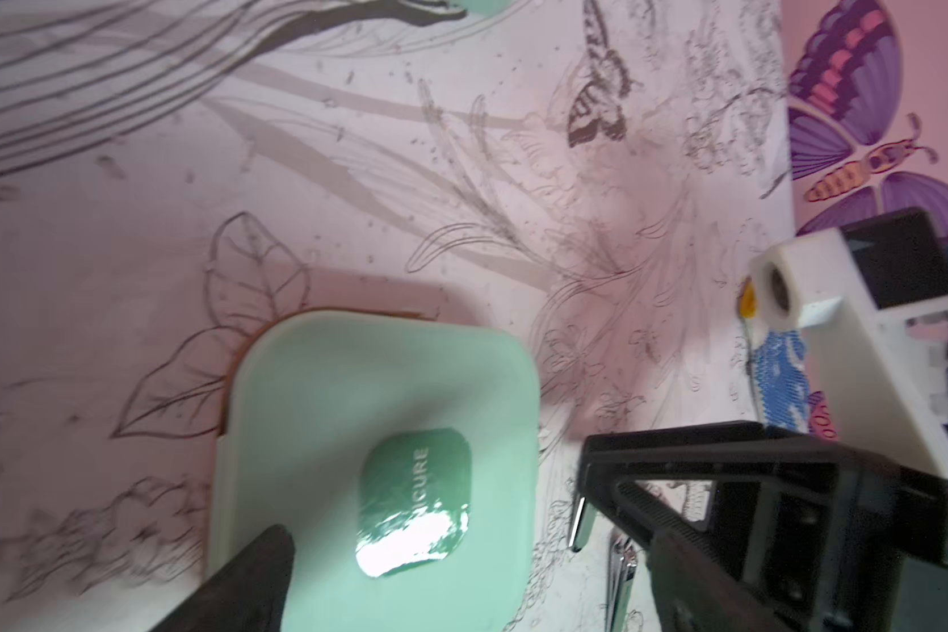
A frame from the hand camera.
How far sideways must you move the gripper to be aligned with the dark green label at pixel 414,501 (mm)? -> 19 millimetres to the left
